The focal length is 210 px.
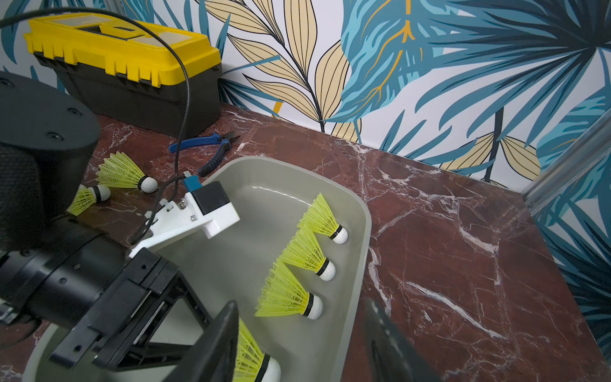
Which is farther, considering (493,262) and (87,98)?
(87,98)

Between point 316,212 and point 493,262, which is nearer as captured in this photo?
point 316,212

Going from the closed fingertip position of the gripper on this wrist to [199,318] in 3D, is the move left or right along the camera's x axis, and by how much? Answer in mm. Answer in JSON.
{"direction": "left", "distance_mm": 87}

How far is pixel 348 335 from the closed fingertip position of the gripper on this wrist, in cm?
15.1

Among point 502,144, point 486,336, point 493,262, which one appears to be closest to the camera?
point 486,336

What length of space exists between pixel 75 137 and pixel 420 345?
0.38 metres

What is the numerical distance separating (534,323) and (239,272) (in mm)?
421

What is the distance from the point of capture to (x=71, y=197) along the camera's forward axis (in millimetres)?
138

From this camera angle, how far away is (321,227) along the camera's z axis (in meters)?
0.34

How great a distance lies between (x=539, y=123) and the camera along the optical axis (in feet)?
1.46

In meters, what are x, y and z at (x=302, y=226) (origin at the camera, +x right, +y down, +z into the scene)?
(0.003, 0.050, 0.305)

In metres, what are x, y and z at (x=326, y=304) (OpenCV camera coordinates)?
(0.034, 0.144, 0.286)

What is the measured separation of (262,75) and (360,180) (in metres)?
0.39

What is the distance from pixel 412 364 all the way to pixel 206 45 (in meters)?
0.57

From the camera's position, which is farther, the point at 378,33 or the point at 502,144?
the point at 502,144

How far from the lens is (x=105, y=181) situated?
357 millimetres

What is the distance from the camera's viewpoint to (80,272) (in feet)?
0.47

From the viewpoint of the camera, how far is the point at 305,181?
0.38 m

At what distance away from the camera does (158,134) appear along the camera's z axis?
511mm

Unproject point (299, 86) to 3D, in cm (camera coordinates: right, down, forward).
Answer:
(-0.2, -25.8, 58.0)

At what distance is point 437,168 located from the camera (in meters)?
0.53

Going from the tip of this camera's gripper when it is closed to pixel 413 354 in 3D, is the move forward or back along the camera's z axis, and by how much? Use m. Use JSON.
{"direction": "back", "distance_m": 0.031}

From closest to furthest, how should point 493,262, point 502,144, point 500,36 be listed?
point 493,262 → point 500,36 → point 502,144

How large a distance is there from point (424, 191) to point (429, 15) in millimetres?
324

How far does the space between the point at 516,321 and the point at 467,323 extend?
76 mm

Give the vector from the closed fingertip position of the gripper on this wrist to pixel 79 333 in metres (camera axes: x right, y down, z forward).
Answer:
(-0.125, 0.025, 0.026)

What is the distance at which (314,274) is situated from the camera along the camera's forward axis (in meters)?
0.31
